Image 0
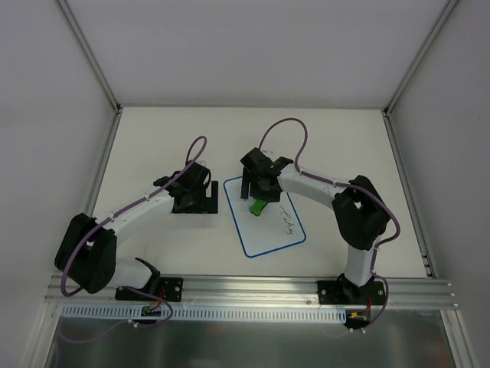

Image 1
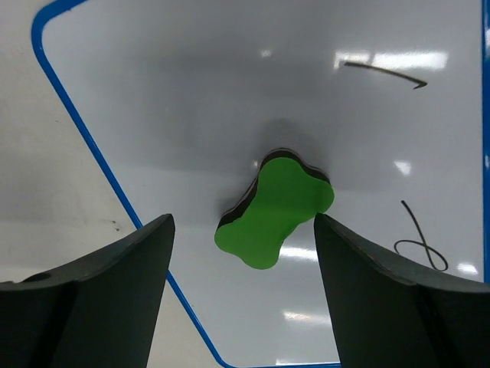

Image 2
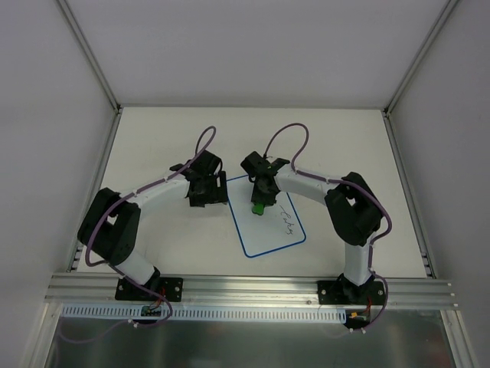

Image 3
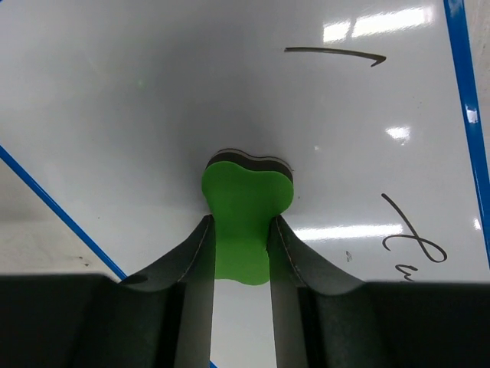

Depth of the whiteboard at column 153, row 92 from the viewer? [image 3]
130 millimeters
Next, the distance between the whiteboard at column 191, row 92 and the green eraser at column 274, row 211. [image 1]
77 millimeters
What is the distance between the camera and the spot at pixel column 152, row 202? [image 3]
161 millimeters
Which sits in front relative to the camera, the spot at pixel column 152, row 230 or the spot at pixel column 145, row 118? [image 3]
the spot at pixel column 145, row 118
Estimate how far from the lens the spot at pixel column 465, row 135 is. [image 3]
129 millimeters
